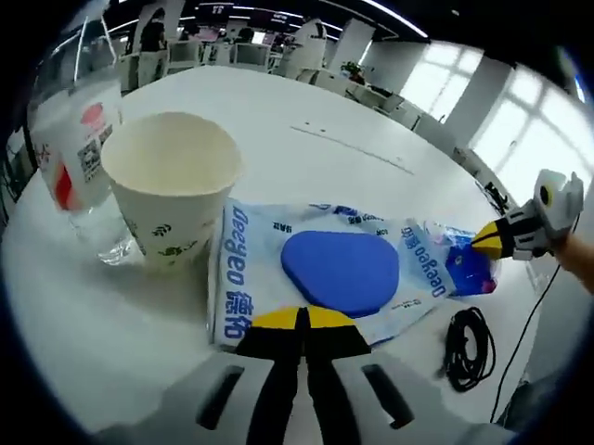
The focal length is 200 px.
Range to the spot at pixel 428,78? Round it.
Estimated at 2.6m.
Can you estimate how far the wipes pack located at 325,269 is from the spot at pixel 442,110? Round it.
I'd say 3.9m.
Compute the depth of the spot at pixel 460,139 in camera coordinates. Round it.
Close to 2.0m.
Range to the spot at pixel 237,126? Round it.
0.3m or so.
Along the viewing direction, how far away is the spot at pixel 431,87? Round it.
It's about 2.6m away.
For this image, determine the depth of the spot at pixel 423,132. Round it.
1.4m.
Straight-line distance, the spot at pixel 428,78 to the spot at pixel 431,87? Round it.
~0.3m
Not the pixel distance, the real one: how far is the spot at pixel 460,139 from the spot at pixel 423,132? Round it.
Close to 1.4m.
